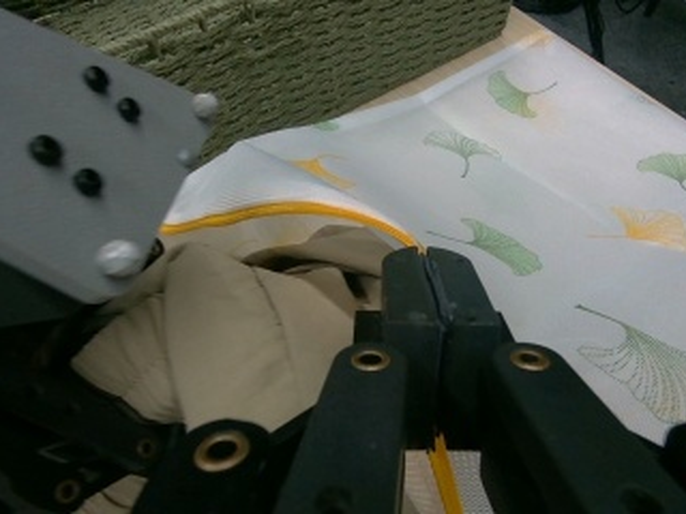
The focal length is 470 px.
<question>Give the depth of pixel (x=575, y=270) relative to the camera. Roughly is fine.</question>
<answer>287 mm</answer>
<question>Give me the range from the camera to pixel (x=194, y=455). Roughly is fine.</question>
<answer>58 mm</answer>
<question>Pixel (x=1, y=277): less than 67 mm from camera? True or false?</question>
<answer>False</answer>
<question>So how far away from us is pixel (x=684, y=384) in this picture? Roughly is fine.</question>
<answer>246 mm</answer>
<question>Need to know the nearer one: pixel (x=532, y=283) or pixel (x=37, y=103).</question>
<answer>Pixel (x=37, y=103)</answer>
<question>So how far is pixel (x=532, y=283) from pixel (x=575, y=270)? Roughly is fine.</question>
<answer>31 mm</answer>
